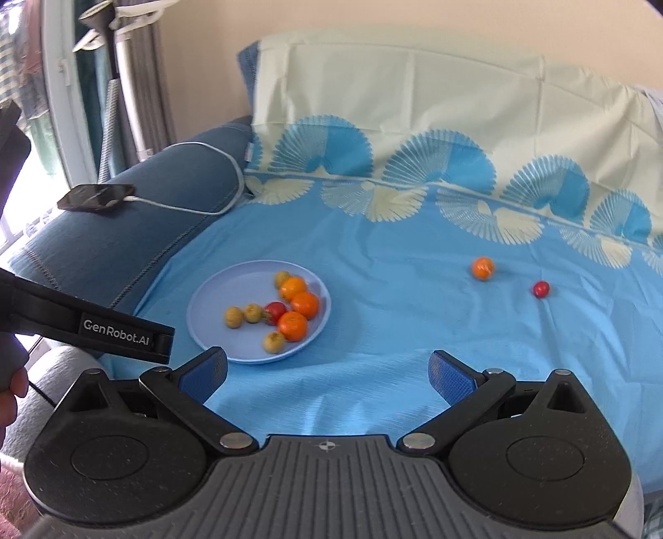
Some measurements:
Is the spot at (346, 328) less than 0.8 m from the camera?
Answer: Yes.
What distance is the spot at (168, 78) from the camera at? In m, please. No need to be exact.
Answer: 0.86
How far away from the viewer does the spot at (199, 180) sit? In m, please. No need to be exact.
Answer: 0.56
